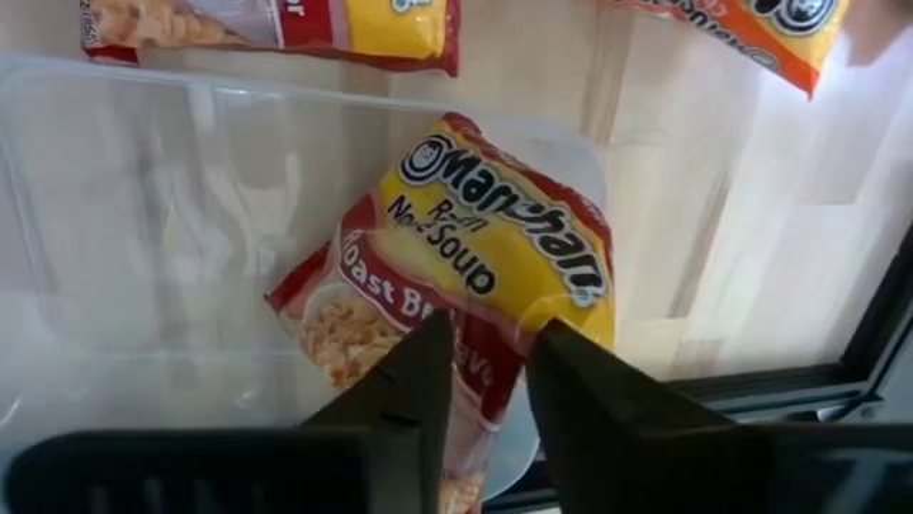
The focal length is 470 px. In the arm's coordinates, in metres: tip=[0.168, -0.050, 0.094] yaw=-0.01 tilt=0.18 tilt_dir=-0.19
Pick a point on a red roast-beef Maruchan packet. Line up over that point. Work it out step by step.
Red roast-beef Maruchan packet: pixel (471, 271)
Spot straight below the gripper: (496, 336)
Gap right in the picture ≈ -0.004 m
Gap up in the picture ≈ 0.011 m
Picture right, in the arm's axes = (cos(yaw), sin(yaw)) = (cos(-0.01), sin(-0.01)) = (1.000, -0.010)
Picture up, in the arm's axes = (-sin(yaw), cos(yaw)) = (0.010, 1.000)
Move = gap right · picture right + gap up · picture up = -0.004 · (1.000, -0.010) + 0.011 · (0.010, 1.000) = (-0.004, 0.011) m
New position = tip + move = (0.168, -0.050) + (-0.004, 0.011) = (0.164, -0.039) m
Distance to move = √((-0.004)² + 0.011²) = 0.012 m
Lined up already (within 0.02 m)? 0.012 < 0.02, so yes
